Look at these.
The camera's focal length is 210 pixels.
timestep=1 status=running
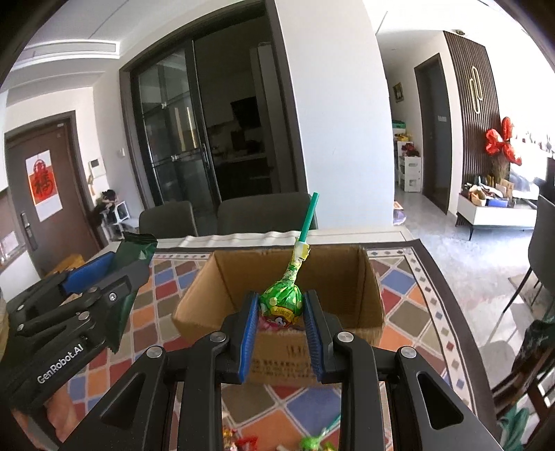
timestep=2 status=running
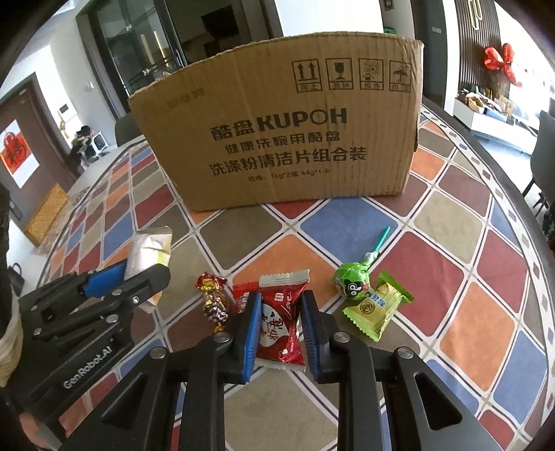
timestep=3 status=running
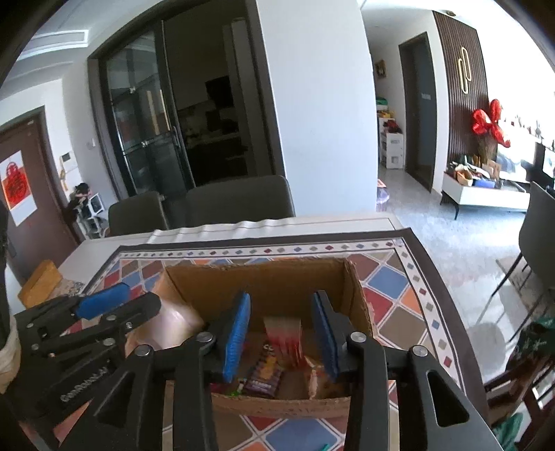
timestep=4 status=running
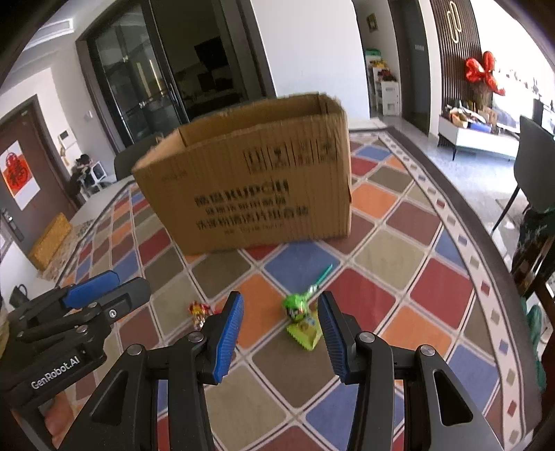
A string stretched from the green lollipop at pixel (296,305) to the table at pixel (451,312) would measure 16 centimetres.
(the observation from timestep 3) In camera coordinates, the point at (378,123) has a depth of 292 centimetres.
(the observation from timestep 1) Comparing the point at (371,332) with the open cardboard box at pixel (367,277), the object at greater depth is the open cardboard box at pixel (367,277).
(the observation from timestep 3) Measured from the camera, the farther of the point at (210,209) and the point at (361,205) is the point at (361,205).
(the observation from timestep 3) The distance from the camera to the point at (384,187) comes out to 185 centimetres.
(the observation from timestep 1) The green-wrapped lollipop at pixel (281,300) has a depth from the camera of 11 centimetres.
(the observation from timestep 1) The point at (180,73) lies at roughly 121 centimetres from the camera.
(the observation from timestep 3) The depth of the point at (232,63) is 109 centimetres.
